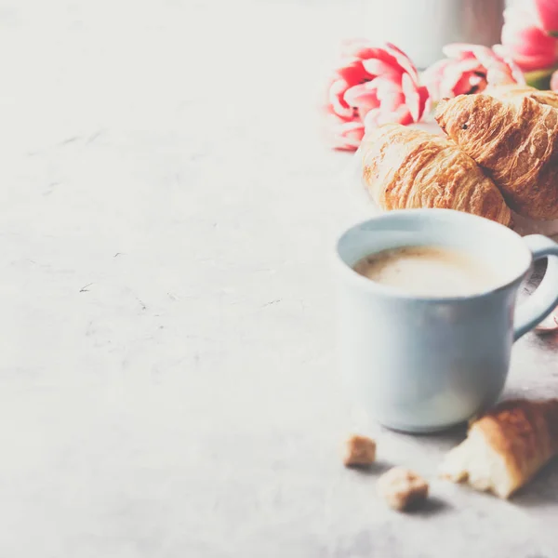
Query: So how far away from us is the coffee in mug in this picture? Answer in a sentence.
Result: The coffee in mug has a depth from the camera of 634mm.
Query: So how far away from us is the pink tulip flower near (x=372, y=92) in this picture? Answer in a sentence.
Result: The pink tulip flower near (x=372, y=92) has a depth from the camera of 895mm.
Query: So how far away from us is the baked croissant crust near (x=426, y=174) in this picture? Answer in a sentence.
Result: The baked croissant crust near (x=426, y=174) has a depth from the camera of 746mm.
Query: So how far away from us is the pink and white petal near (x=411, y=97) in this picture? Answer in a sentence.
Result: The pink and white petal near (x=411, y=97) has a depth from the camera of 879mm.
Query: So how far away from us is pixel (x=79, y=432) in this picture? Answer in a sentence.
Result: Pixel (x=79, y=432) has a depth from the camera of 639mm.
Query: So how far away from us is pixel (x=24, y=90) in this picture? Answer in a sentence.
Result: Pixel (x=24, y=90) has a depth from the camera of 1083mm.
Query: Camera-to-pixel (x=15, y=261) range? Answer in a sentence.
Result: The depth of pixel (x=15, y=261) is 779mm.
